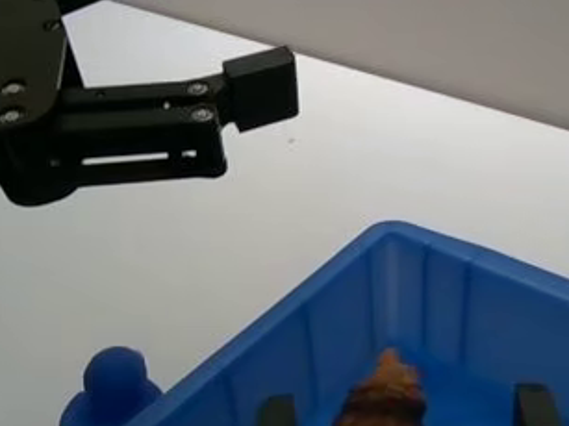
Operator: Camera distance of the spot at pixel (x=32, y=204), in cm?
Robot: 19.0 centimeters.
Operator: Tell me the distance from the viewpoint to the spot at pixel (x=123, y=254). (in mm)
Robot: 461 millimeters.
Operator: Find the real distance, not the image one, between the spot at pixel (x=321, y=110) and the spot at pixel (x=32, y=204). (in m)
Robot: 0.428 meters.
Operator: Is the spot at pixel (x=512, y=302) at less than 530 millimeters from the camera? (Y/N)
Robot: Y.
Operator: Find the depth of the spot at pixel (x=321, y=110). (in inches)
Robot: 23.6 inches.
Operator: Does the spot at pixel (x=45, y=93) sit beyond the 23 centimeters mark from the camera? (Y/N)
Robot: N.
